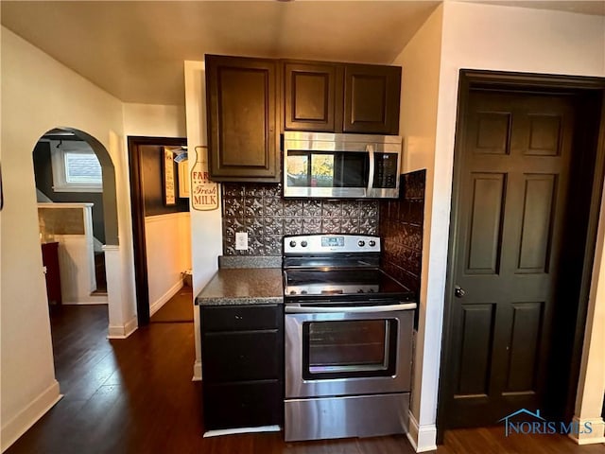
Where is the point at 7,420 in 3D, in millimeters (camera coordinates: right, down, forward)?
(-1737, 1137, 1663)

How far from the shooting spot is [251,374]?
1.64 meters

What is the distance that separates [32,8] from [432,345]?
2844mm

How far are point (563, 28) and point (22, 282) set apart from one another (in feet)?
11.4

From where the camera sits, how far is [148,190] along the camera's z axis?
3.39 m

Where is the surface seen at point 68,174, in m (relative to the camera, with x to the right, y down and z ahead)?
(-3.82, -0.86, 4.62)

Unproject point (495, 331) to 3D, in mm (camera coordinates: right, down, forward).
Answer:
(1214, 656, 1775)

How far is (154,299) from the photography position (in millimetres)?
3561

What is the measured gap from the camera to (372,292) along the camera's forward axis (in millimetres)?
1665

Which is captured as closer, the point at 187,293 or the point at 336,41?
the point at 336,41

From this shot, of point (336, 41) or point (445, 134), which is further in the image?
point (336, 41)

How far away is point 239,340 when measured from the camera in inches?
63.3

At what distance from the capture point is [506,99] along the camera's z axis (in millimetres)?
1663

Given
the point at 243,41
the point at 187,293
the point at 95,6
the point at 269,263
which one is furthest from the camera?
the point at 187,293

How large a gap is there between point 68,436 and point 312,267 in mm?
1860

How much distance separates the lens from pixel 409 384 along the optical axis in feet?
5.70

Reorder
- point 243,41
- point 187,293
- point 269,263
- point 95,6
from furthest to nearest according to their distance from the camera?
point 187,293 > point 269,263 > point 243,41 > point 95,6

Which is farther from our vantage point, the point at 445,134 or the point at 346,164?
the point at 346,164

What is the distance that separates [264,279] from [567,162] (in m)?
2.01

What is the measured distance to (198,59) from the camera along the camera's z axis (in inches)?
80.3

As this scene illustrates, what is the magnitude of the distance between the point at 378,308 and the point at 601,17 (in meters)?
1.98

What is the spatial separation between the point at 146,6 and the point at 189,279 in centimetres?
390

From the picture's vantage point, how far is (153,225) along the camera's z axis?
3.53 metres
